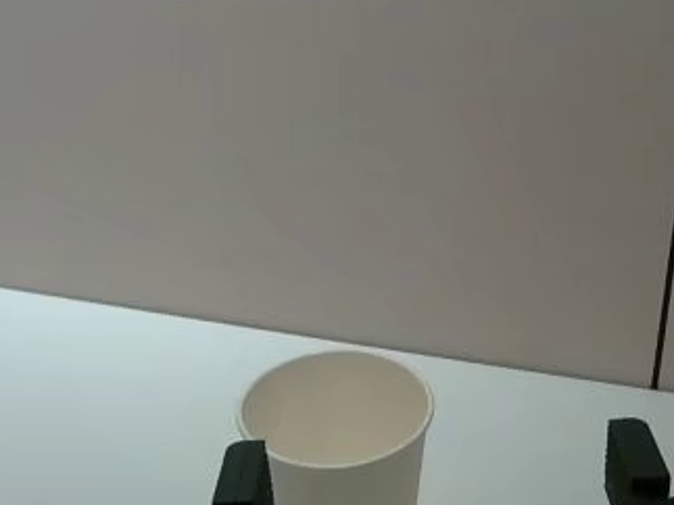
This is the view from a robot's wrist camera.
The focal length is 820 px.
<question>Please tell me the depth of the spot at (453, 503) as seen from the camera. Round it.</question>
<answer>47 cm</answer>
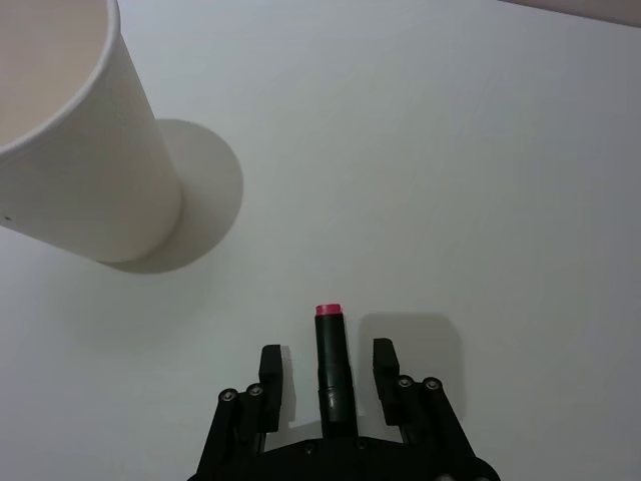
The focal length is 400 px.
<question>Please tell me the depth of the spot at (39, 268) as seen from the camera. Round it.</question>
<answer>21 cm</answer>
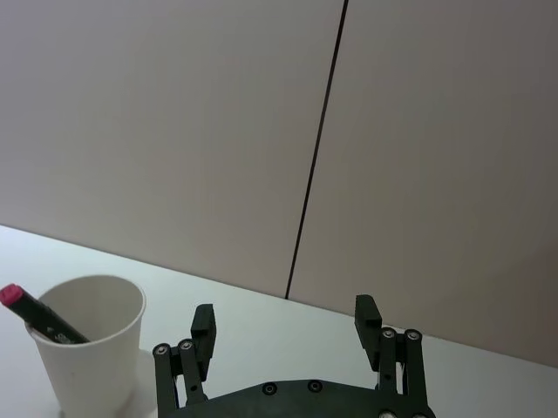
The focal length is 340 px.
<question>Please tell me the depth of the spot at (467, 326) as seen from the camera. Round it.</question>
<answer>47 cm</answer>
